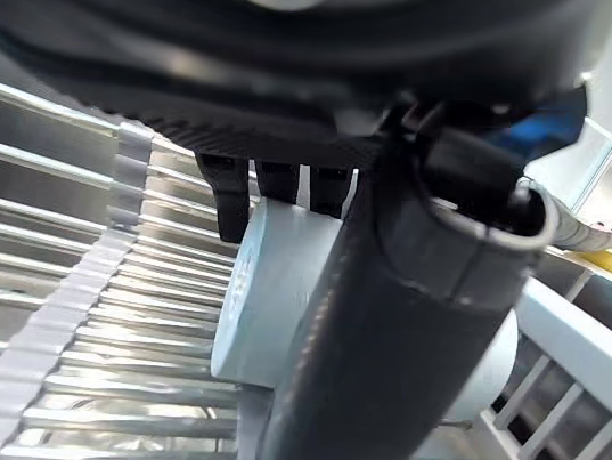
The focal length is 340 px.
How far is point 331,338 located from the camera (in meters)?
0.064

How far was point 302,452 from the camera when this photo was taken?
75 millimetres

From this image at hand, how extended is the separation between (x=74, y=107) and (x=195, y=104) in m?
0.305

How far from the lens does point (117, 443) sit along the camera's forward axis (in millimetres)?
111

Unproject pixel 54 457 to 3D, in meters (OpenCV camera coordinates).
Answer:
(-0.066, 0.060, 0.096)

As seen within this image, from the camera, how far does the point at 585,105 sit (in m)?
0.053

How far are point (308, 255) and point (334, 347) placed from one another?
2.13 inches

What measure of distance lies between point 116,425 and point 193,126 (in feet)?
0.316

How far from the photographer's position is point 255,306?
0.351 ft

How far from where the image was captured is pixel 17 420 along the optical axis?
0.340 feet

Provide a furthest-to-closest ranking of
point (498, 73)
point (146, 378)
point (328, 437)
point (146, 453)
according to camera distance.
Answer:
point (146, 378), point (146, 453), point (328, 437), point (498, 73)

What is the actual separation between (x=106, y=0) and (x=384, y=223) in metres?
0.045

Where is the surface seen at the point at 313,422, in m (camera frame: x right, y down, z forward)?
(0.002, 0.040, 0.071)

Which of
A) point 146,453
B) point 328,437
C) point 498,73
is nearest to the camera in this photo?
point 498,73

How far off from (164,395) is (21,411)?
0.126 feet

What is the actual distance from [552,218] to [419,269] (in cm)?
2.6

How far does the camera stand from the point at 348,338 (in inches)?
2.41

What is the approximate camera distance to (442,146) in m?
0.055

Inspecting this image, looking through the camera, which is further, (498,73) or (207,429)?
(207,429)

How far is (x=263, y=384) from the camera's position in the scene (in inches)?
4.58

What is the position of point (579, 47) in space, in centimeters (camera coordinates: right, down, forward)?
(3.6, -2.4, 4.4)

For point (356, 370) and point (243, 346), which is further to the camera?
point (243, 346)
